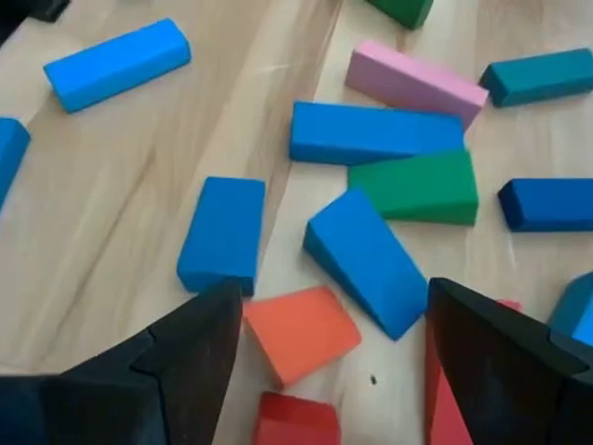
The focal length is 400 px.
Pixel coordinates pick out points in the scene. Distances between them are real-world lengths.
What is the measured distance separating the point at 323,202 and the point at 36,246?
5.23 inches

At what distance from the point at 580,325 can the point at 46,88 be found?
282 millimetres

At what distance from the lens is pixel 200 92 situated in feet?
0.74

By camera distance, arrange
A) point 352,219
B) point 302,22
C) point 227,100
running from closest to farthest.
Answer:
point 352,219 → point 227,100 → point 302,22

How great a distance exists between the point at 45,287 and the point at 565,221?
9.43 inches

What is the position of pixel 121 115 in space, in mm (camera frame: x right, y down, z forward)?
(-94, -57, 214)

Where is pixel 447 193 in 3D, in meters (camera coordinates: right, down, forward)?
(0.070, -0.013, 0.185)

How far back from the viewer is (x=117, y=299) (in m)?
0.17

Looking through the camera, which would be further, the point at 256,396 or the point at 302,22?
the point at 302,22

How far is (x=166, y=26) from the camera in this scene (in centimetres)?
22.6

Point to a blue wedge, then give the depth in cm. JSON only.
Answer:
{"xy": [367, 262], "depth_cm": 17.0}

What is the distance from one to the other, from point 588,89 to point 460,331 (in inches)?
9.41

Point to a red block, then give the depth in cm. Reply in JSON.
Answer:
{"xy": [295, 419], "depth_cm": 13.7}

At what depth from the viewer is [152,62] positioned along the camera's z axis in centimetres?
21.9

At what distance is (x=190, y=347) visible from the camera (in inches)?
2.76

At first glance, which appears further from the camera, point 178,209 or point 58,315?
point 178,209

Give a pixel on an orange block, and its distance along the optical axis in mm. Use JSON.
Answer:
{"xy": [302, 333], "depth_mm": 144}

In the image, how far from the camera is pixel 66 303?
16.8 cm

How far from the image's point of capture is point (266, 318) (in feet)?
0.45

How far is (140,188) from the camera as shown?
19.6cm
